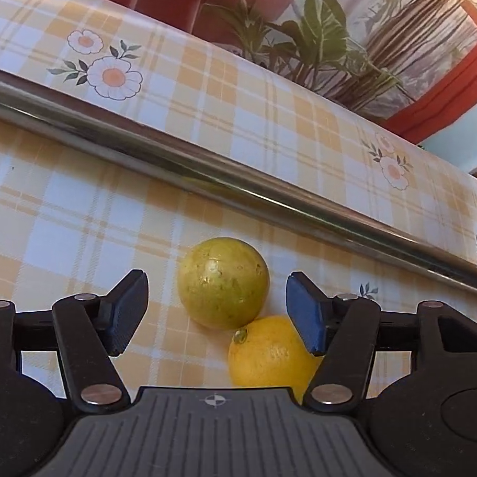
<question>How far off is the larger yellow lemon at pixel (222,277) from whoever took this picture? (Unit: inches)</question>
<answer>approx. 7.2in</answer>
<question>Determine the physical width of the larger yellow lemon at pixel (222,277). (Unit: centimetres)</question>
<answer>approx. 4.6cm</answer>
